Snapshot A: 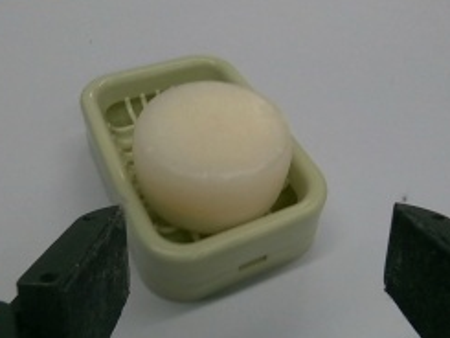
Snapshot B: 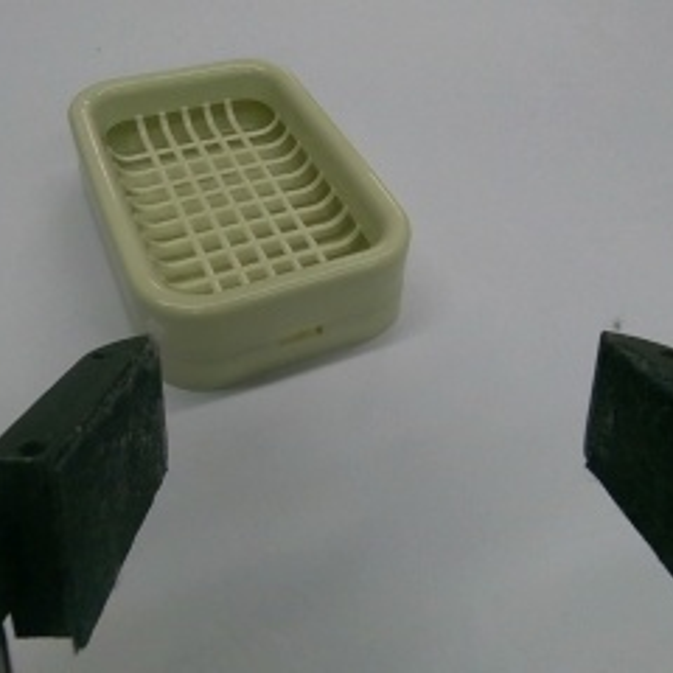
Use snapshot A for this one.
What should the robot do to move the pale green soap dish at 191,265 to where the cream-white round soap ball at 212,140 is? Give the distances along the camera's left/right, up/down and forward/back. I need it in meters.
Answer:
right 0.008 meters, up 0.048 meters, forward 0.006 meters
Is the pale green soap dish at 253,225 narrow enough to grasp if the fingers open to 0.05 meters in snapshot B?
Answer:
no
